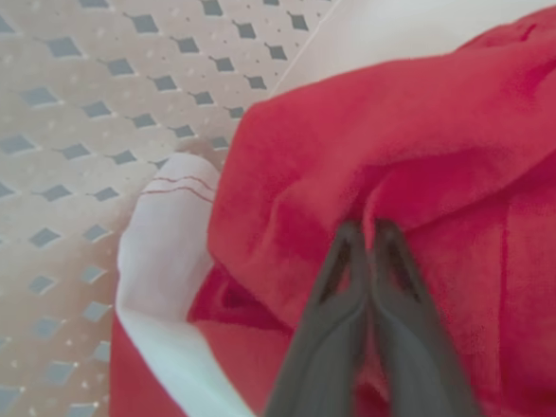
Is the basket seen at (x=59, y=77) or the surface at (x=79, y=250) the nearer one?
The basket seen at (x=59, y=77)
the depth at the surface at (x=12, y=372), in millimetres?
Roughly 142 millimetres
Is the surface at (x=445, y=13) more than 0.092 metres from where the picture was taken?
Yes
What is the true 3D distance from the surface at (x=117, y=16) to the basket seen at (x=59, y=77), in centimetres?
Roughly 2.0 centimetres
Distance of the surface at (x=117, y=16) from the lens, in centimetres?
Roughly 11.7 centimetres
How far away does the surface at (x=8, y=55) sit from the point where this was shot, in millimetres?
Roughly 107 millimetres
